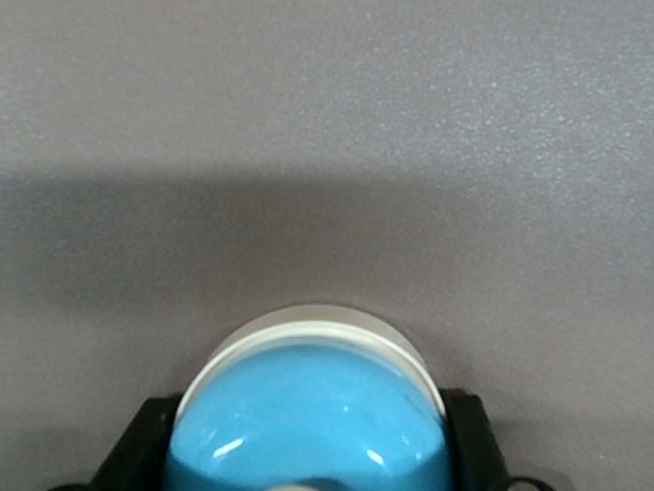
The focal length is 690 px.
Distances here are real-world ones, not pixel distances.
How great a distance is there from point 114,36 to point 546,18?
9.8 cm

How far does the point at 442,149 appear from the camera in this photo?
0.497 ft

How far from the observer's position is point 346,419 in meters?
0.13

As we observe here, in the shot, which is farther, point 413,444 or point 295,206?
point 295,206

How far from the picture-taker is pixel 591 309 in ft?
0.50

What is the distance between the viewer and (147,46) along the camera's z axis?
0.503 feet

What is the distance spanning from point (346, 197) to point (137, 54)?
0.06 m

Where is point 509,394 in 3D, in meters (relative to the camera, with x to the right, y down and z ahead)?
(0.041, 0.033, 0.157)

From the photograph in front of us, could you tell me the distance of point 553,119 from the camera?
149 millimetres

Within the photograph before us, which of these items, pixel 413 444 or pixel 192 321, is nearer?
pixel 413 444

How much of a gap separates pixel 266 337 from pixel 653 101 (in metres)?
0.10

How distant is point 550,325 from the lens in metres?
0.15

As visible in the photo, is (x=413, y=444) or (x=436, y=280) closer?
(x=413, y=444)

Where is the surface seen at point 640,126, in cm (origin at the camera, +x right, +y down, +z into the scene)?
(7.0, -2.7, 14.8)

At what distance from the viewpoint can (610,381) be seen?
6.10 inches

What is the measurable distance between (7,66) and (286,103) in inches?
2.54

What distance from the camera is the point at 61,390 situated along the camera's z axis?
6.41 inches

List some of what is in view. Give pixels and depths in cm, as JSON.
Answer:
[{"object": "blue bell", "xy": [312, 433], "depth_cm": 12.8}]
